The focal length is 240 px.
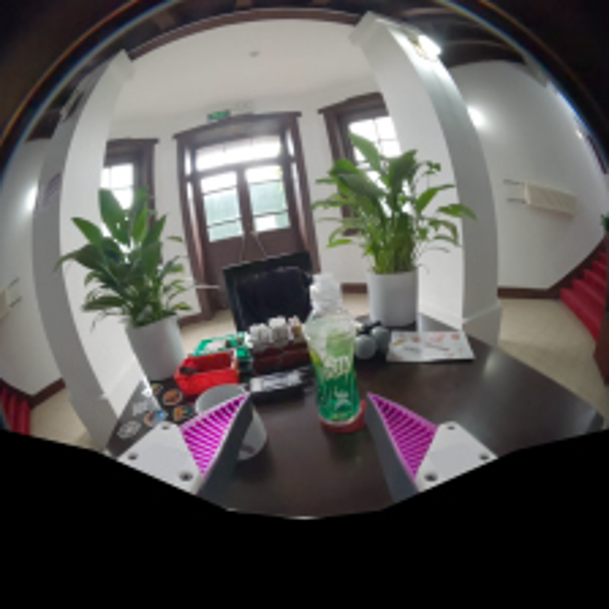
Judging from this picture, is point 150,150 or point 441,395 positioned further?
point 150,150

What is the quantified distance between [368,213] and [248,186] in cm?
398.7

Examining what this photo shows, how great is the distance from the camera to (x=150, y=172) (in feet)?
10.263

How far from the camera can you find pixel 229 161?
12.083 ft

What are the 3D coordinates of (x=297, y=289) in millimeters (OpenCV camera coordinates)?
(-44, -72, 1259)

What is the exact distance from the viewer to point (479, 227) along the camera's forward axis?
1.068 m

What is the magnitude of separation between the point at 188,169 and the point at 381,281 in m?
4.415

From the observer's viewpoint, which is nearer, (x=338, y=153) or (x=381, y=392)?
(x=381, y=392)

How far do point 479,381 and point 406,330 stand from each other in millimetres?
299

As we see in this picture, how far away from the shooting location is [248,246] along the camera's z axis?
4.201 m

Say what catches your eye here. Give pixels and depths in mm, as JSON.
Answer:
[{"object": "dark table", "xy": [490, 409], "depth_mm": 278}]

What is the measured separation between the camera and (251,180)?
3.893 meters

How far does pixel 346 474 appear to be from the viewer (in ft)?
0.838

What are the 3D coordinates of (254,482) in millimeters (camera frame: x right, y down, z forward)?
(-73, 252, 255)

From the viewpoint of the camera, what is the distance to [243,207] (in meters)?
3.987

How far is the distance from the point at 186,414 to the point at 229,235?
13.562 ft

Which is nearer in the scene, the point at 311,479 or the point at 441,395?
the point at 311,479

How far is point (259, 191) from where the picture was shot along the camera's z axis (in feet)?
13.071
